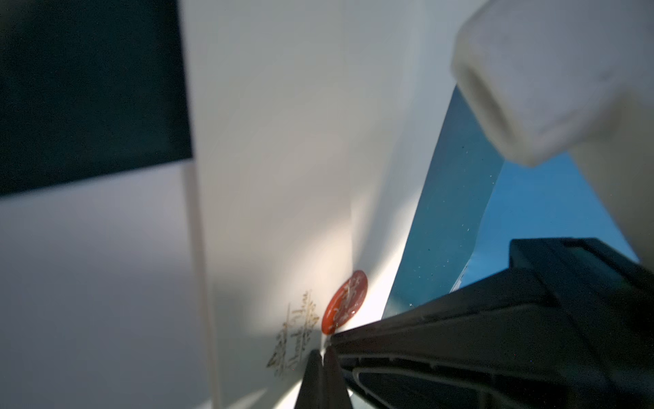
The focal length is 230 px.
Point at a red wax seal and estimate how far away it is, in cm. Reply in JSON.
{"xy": [346, 301], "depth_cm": 9.6}
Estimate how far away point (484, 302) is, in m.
0.077
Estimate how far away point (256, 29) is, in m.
0.039
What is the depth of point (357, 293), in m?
0.103
